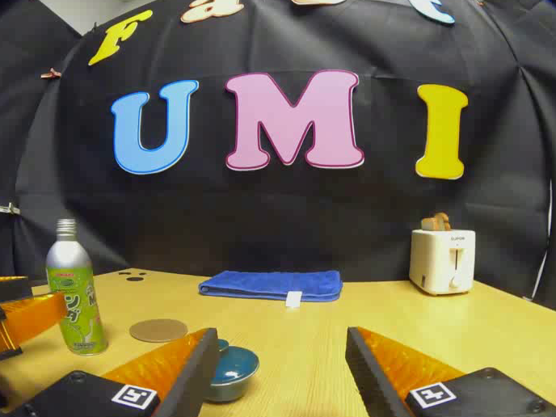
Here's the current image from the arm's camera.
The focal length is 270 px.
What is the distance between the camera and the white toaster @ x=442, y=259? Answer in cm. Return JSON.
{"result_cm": 49.2}
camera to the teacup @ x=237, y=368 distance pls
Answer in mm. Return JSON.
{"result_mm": 183}
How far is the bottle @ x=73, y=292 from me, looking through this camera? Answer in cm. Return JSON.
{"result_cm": 22.6}
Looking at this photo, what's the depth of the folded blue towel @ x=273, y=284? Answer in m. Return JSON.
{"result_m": 0.656}
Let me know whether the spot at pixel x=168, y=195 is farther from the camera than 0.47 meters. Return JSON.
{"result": true}
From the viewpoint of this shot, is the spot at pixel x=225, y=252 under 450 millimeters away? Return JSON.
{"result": false}
